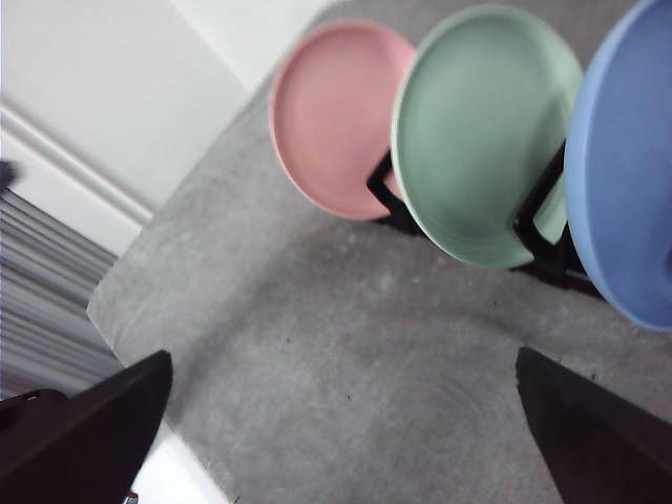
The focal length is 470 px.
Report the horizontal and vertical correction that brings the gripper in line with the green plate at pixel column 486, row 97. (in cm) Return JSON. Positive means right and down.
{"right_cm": 11.2, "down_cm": -4.9}
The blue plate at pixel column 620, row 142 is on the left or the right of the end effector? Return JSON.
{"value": "right"}
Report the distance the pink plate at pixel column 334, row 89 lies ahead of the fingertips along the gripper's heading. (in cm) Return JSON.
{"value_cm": 42.3}
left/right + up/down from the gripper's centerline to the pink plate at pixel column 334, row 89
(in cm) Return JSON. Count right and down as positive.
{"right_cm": -1.1, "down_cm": -4.9}
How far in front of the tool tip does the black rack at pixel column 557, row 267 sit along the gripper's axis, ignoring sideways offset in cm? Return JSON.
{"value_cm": 23.8}
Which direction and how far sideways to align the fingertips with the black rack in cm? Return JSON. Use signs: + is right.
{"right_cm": 16.6}
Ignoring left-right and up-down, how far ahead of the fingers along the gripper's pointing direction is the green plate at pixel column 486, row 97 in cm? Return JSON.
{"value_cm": 28.9}
